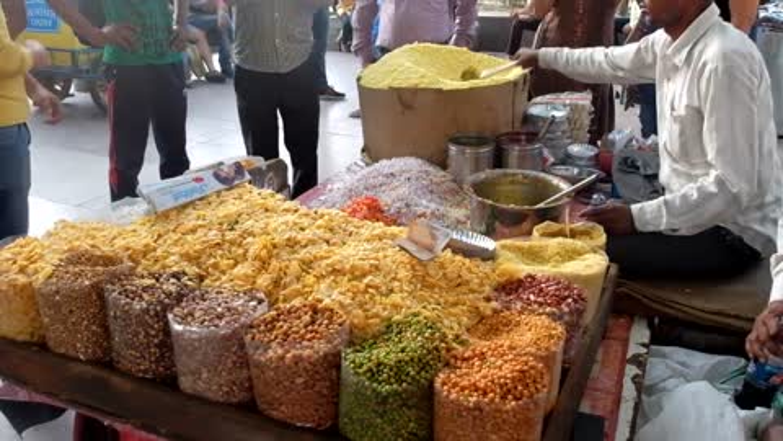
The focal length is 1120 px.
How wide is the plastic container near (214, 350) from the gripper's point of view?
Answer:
approximately 0.14 m
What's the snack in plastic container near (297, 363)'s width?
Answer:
approximately 0.16 m
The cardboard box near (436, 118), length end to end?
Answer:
approximately 0.49 m
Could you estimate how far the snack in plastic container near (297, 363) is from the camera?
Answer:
approximately 2.04 m
